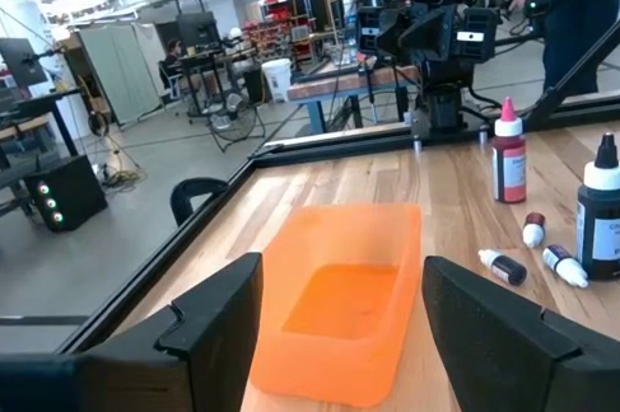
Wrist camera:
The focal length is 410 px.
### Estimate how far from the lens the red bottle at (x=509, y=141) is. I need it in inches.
17.8 in.

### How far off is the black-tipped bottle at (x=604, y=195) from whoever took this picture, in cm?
30.9 cm.

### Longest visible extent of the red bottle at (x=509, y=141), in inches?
4.7 in.

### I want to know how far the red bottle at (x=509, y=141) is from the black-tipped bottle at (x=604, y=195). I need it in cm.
15.7 cm.

